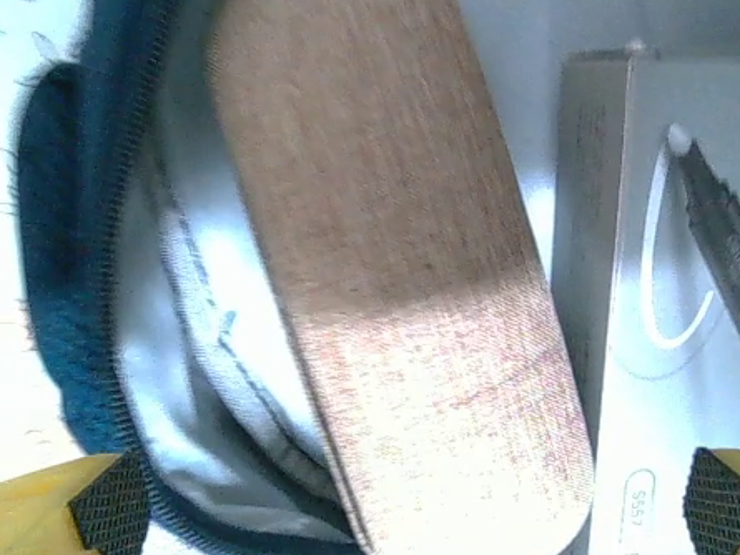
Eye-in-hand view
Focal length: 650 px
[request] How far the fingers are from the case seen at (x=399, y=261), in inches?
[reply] Around 2.0 inches
